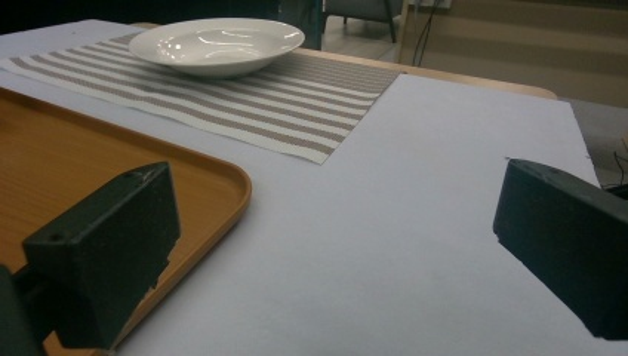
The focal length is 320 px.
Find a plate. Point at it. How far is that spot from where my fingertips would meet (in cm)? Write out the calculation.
Where the fingertips would meet: at (338, 196), depth ≈ 11.2 cm
Plate: at (216, 45), depth ≈ 45.8 cm
Forward = object depth − fingertip depth = 45.8 − 11.2 = 34.6 cm
Right of the fingertips ≈ -14.7 cm
Down from the fingertips ≈ -19.5 cm
Total distance = √(forward² + right² + down²) = √(34.6² + (-14.7)² + (-19.5)²) = 42.3 cm
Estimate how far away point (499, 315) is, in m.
0.15
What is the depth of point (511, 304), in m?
0.15
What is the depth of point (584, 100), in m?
1.28
